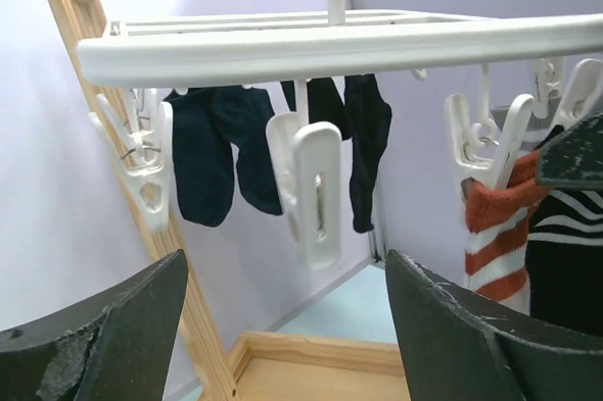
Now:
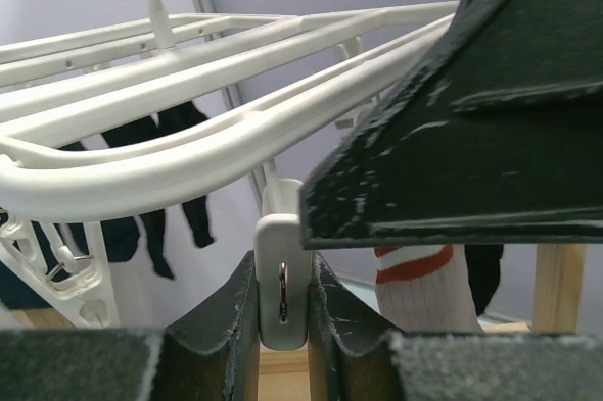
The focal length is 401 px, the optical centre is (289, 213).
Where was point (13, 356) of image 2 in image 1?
on the gripper
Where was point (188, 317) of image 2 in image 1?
on the gripper
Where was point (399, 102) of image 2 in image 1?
moved
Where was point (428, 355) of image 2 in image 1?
on the gripper
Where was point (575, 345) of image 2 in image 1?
on the gripper
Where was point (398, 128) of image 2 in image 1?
moved
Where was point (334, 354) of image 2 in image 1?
on the gripper
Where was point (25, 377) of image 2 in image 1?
on the gripper
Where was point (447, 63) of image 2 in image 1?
moved
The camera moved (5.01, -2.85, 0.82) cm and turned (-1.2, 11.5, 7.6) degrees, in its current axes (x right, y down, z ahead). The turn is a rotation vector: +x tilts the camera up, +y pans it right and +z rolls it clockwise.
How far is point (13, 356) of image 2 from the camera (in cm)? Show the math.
Same point in image 1: it moves with the camera, so can't triangulate
Depth by eye ~ 3.3 cm
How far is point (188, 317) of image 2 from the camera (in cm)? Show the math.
Same point in image 1: it moves with the camera, so can't triangulate
Depth by eye ~ 8.8 cm
